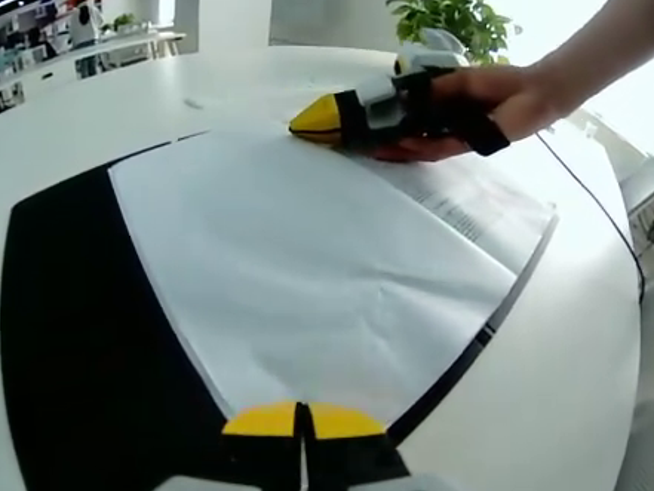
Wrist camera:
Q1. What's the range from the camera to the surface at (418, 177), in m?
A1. 0.269

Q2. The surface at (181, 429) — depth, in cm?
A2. 10.1

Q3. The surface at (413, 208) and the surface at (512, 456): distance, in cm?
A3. 18.0

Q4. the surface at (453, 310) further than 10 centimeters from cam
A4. yes

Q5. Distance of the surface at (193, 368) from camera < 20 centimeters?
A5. yes

